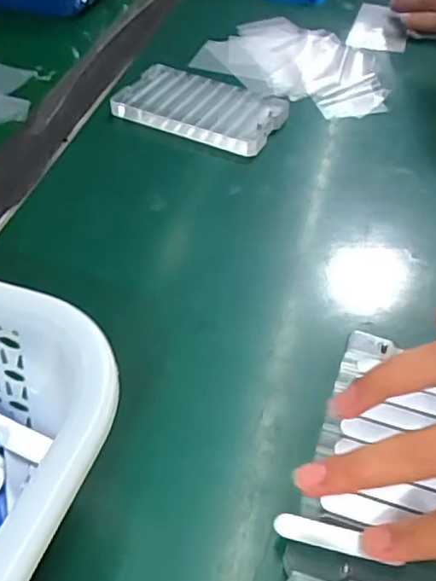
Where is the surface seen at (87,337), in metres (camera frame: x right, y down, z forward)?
(-0.045, 0.016, 0.211)

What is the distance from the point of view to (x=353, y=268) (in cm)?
35.1

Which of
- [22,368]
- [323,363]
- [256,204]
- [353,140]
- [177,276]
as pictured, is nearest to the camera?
[22,368]

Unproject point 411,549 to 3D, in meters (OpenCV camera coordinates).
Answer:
(0.073, 0.098, 0.218)

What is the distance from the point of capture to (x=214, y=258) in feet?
1.166

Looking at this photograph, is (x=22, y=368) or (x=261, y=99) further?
(x=261, y=99)

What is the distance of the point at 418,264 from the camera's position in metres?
0.355

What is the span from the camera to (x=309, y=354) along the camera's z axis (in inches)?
12.21

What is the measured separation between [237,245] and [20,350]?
16.5 cm

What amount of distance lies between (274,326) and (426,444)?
0.419 feet

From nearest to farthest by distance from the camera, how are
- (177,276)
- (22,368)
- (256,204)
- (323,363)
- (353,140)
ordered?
(22,368) → (323,363) → (177,276) → (256,204) → (353,140)

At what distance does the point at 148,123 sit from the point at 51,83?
0.103m

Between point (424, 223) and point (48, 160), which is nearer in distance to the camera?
point (424, 223)

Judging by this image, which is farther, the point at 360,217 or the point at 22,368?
the point at 360,217

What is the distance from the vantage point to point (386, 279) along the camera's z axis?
34.7 cm

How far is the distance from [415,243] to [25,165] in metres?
0.266

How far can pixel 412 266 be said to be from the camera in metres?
0.354

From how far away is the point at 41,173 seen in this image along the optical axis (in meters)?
0.409

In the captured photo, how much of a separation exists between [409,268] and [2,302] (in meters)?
0.235

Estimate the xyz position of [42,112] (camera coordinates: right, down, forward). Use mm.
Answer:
(-133, -136, 460)

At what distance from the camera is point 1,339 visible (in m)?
0.234

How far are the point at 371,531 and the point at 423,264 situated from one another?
18.0 centimetres

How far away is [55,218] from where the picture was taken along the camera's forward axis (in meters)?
0.372
